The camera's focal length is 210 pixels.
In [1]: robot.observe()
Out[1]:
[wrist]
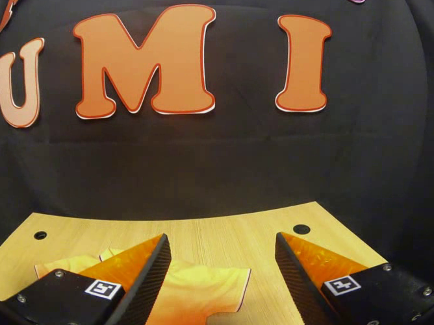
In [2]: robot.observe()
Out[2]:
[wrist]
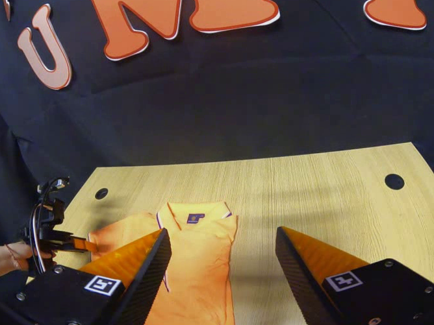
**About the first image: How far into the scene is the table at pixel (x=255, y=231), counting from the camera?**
22.4 in

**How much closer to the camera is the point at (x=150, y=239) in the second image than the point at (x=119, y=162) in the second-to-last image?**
15.6 in

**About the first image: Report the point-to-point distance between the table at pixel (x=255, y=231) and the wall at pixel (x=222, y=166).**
9.4 in

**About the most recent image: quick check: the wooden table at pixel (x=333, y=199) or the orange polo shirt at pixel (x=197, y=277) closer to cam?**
the orange polo shirt

